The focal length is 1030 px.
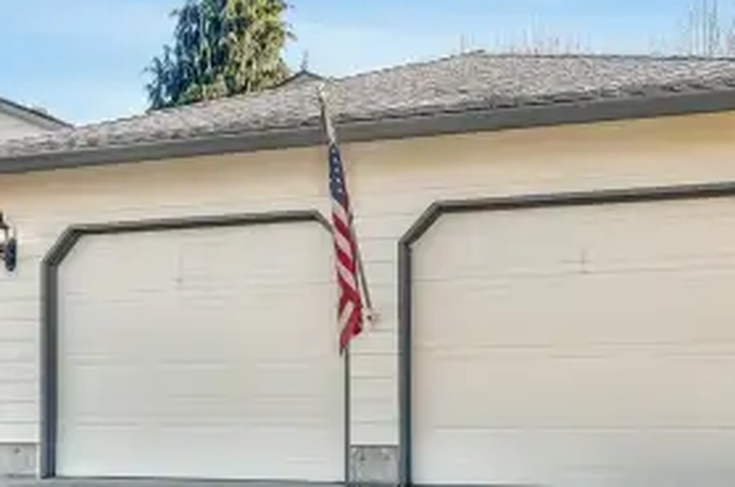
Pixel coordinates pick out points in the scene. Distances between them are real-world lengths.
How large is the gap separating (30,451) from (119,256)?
1869 mm

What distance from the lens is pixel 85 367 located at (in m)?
8.73

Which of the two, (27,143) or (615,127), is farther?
(27,143)

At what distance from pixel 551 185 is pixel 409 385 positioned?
183 centimetres

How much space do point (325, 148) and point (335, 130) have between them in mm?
391

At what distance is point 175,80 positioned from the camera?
23574 mm

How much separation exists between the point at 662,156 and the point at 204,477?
4.32 meters

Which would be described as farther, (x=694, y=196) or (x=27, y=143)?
(x=27, y=143)

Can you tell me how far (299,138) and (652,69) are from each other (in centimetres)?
279

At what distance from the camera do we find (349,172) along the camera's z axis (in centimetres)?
804

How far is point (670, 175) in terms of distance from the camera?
7.50 m

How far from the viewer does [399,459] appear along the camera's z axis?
25.7ft

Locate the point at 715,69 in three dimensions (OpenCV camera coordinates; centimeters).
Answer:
(251, -127, 777)

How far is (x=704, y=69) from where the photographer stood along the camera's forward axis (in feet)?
25.8

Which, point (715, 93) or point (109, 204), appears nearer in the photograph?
point (715, 93)

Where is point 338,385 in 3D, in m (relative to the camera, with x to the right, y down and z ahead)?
(-0.24, 1.10, 8.04)

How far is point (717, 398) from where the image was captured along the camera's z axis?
24.3 feet

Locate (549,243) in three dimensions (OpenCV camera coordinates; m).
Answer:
(1.32, 0.00, 7.75)

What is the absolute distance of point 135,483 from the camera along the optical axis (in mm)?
8256

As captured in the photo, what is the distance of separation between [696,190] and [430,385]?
2365mm

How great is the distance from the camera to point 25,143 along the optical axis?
8983mm
